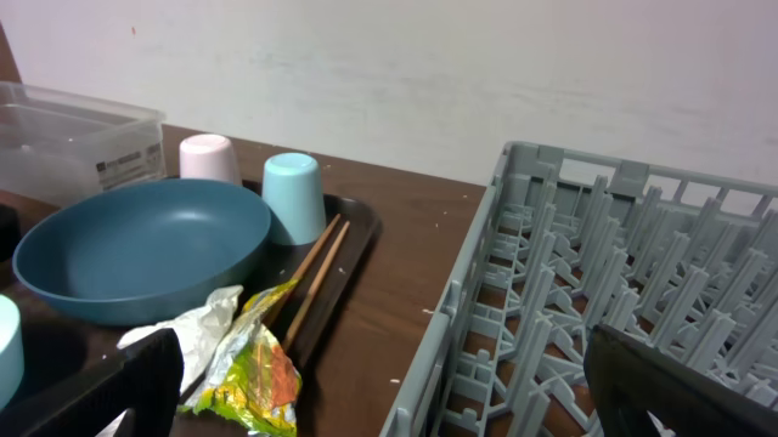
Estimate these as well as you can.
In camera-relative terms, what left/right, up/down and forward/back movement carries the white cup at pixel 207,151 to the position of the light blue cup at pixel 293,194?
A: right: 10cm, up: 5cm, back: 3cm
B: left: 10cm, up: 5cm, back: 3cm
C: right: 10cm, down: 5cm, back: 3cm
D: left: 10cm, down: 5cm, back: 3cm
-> C
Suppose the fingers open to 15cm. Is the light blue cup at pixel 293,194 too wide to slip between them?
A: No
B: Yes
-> A
